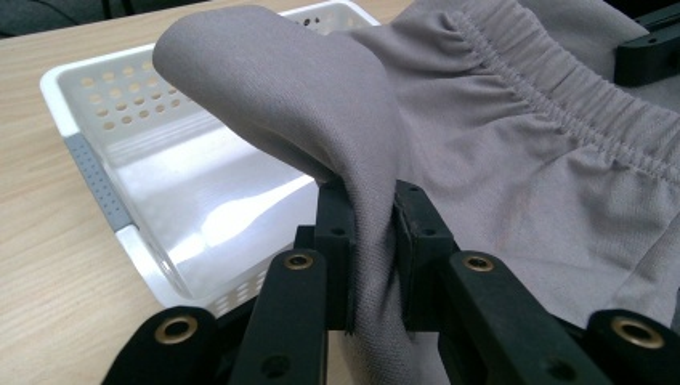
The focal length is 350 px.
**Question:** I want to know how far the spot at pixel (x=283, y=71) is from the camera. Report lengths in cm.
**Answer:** ~10.1 cm

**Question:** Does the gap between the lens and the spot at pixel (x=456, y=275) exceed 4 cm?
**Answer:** yes

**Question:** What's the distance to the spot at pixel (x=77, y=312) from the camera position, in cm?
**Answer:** ~24.1 cm

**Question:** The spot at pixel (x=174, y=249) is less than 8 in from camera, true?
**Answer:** no

